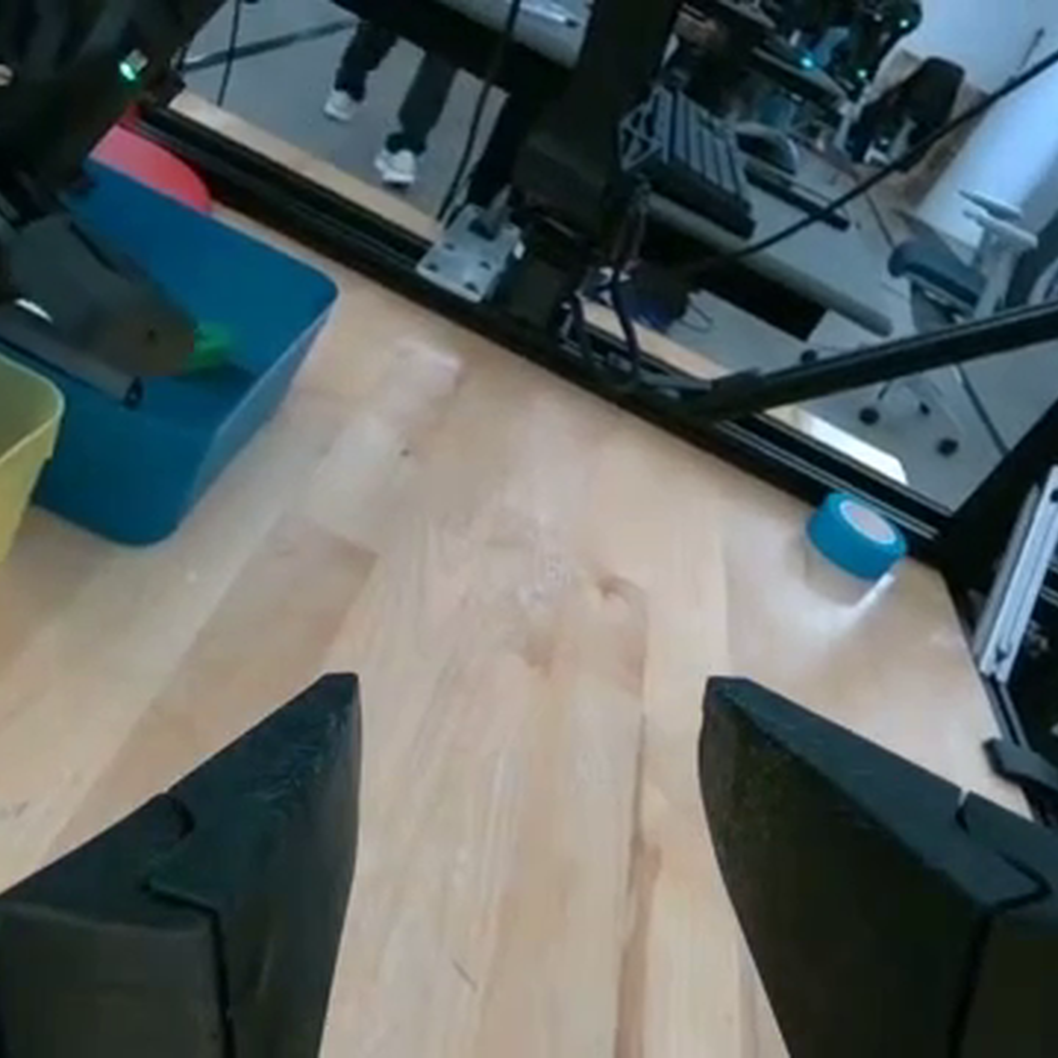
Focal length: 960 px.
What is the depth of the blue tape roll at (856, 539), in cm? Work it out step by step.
Actual size ≈ 6.0 cm
Opposite edges: (817, 509), (893, 566)
Size in the image = √((893 − 817)² + (566 − 509)²) = 95 px
Depth = focal length × actual size / size in the image = 960 × 6.0 / 95 = 60.6 cm
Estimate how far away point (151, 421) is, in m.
0.341
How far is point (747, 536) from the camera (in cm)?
60.9
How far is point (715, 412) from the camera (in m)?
0.674
